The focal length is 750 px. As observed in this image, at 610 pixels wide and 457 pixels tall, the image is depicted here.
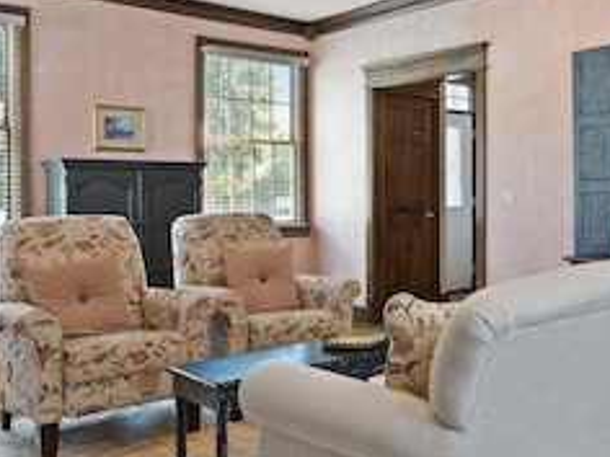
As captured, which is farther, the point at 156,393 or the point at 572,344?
the point at 156,393

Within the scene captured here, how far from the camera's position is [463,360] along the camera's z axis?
5.11 feet

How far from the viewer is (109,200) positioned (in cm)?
556

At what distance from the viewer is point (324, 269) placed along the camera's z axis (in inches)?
272

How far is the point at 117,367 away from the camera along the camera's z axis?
354cm

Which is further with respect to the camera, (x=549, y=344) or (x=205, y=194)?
(x=205, y=194)

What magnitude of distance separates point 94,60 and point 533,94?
321cm

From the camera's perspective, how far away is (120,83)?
6032 millimetres

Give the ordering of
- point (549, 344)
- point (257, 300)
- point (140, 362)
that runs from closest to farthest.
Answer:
point (549, 344) → point (140, 362) → point (257, 300)

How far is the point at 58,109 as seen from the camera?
581 centimetres

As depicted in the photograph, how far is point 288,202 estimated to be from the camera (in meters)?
6.96

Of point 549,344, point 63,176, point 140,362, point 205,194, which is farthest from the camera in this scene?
point 205,194

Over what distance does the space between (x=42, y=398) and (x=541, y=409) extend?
232cm

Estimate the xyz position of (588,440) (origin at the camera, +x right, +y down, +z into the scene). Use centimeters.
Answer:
(75, 57, 193)

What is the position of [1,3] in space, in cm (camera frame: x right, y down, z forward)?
(-196, -153, 558)

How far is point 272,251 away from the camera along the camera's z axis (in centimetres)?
444

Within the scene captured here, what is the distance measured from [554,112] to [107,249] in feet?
8.93

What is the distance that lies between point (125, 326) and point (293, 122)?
3393 millimetres

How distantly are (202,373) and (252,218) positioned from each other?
1763 mm

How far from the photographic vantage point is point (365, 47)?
625 cm

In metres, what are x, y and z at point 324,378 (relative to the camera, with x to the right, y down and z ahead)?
(0.06, 0.38, 2.00)

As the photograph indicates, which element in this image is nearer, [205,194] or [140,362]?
[140,362]

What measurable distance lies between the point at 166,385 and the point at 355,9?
148 inches
